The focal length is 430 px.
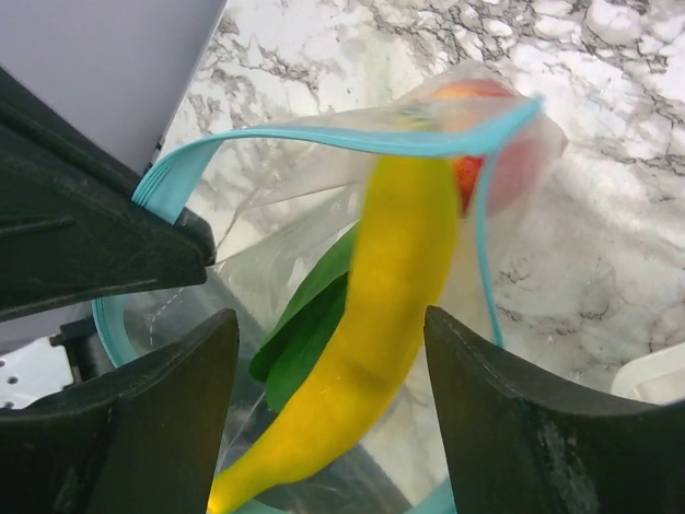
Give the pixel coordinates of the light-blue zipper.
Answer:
[323,136]

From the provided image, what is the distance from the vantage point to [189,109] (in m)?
0.523

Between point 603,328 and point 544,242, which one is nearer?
point 603,328

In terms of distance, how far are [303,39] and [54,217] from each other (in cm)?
38.3

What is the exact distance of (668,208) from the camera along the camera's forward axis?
0.846 feet

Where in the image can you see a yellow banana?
(389, 313)

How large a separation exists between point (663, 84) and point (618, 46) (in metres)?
0.039

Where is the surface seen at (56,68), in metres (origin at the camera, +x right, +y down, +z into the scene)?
(-0.315, -0.208, 0.472)

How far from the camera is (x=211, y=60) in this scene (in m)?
0.505

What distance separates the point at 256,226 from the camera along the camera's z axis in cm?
45.0

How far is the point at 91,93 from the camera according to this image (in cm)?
51.0

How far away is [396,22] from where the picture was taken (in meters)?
0.370

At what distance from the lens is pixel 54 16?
1.458 feet

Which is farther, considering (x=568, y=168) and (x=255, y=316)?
(x=255, y=316)

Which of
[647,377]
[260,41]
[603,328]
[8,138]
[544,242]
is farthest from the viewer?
[260,41]

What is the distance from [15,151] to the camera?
0.319 ft

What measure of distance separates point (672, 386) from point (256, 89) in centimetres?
43.4

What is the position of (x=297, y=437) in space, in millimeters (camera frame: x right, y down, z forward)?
(-18, 73, 172)

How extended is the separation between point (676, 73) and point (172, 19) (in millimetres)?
516
